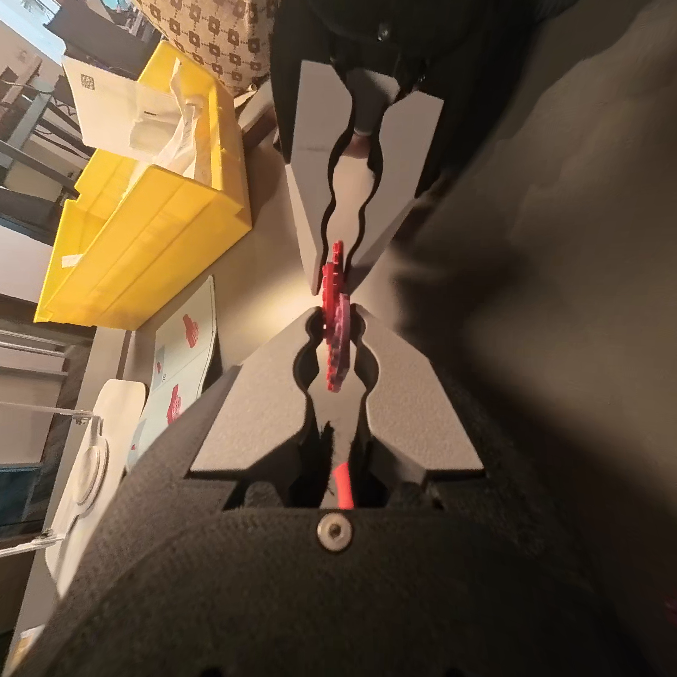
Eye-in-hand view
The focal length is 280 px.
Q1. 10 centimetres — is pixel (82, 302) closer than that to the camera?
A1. No

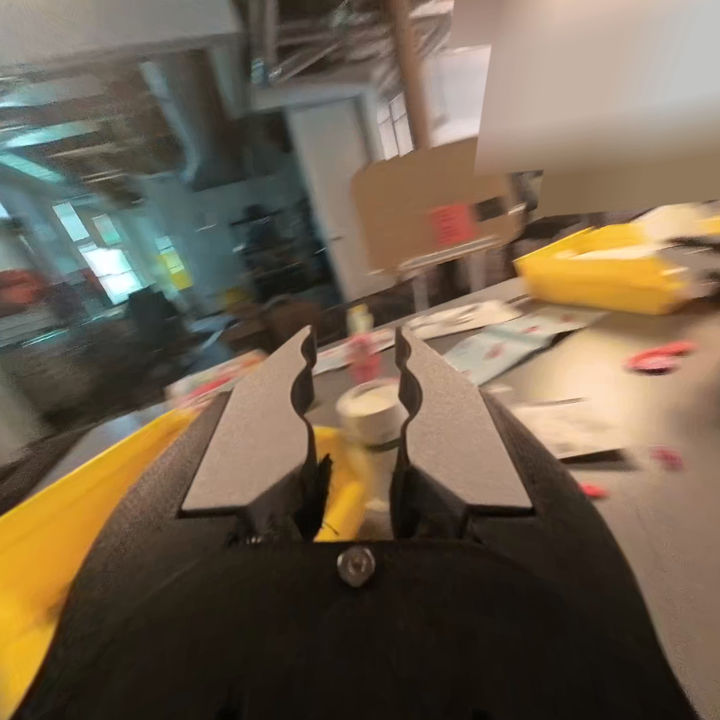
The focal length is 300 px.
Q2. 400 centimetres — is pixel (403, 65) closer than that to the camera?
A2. Yes

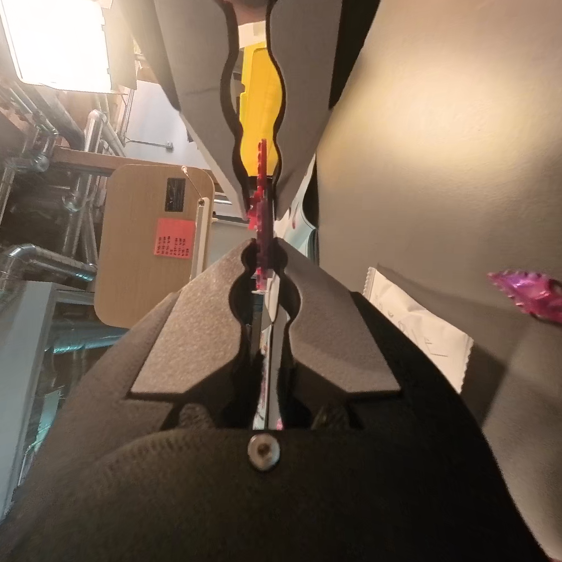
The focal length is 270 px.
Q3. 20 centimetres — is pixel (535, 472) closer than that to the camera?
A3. Yes

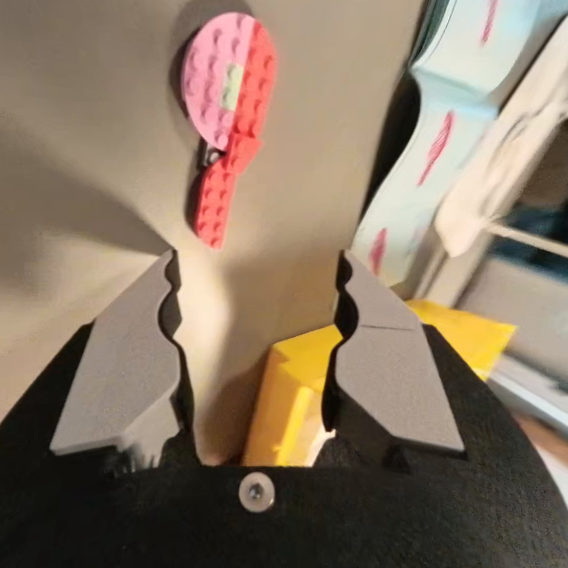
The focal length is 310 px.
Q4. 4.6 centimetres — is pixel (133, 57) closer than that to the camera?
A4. No

